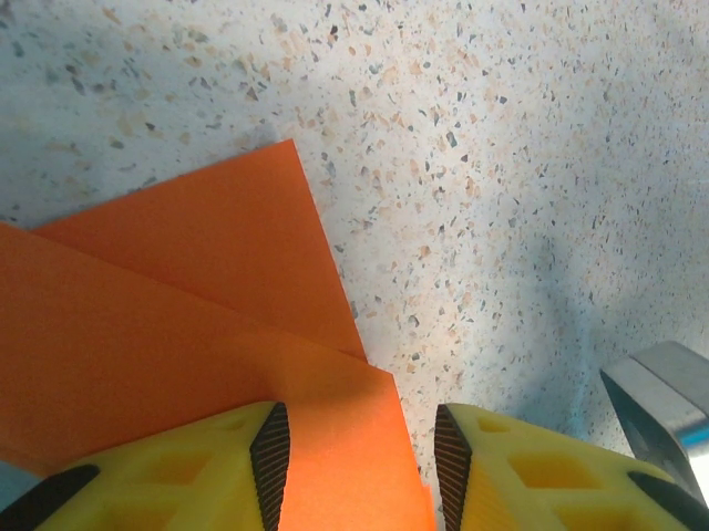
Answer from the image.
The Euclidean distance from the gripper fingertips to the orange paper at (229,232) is 49 millimetres.
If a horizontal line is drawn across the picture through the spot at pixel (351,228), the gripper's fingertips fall below it.
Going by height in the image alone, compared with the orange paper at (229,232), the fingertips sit lower.
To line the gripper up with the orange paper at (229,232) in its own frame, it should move 25 millimetres to the left and 41 millimetres up.
